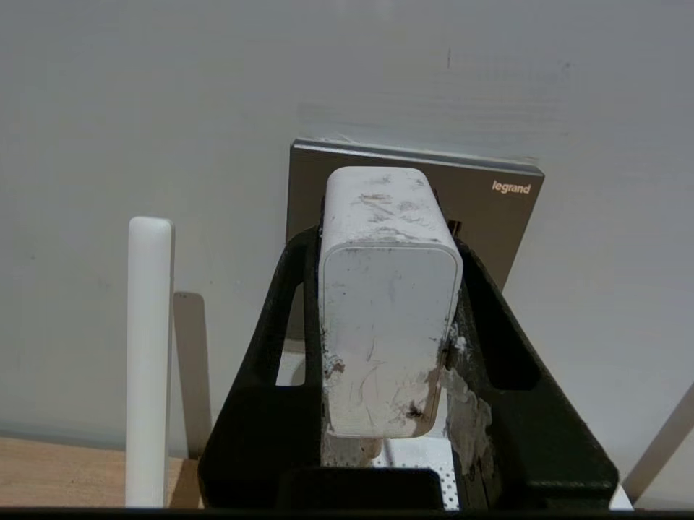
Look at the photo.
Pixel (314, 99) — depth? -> 16.9 cm, roughly.
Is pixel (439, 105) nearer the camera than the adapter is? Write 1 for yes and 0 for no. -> 0
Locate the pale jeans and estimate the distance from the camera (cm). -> No pale jeans in view, so I can't say.
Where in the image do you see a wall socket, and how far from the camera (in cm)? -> (496, 210), 18.5 cm
